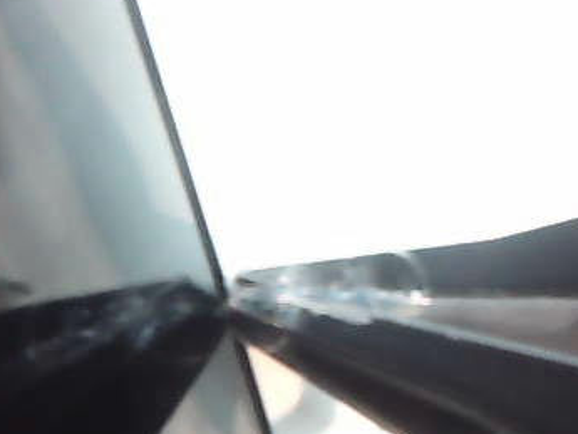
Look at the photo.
- The spot at pixel <280, 332> is how far from the camera?
A: 10.6 centimetres
B: 5.0 centimetres
- A
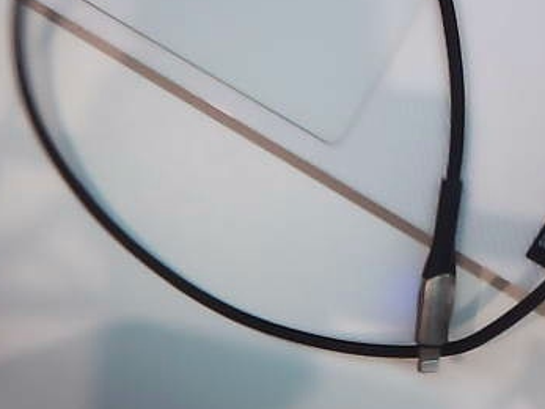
- The spot at pixel <302, 51> is how far from the camera?
A: 96.5 centimetres
B: 44.3 centimetres
C: 20.3 centimetres
- C
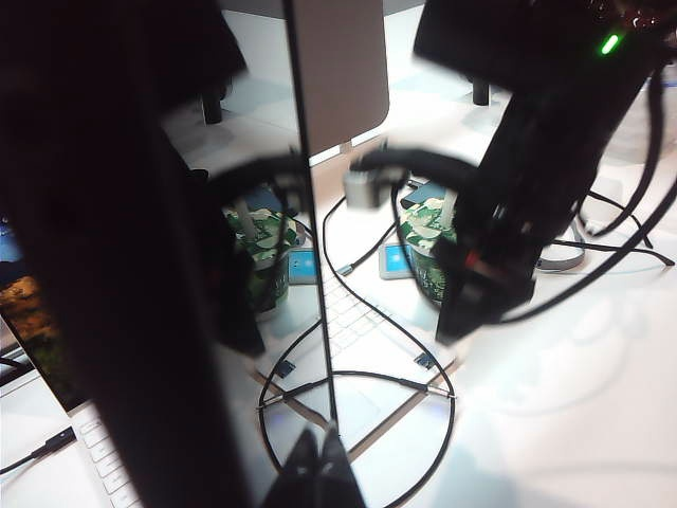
- The spot at pixel <636, 53> is how far from the camera?
A: 43.8 centimetres
B: 21.7 centimetres
- B
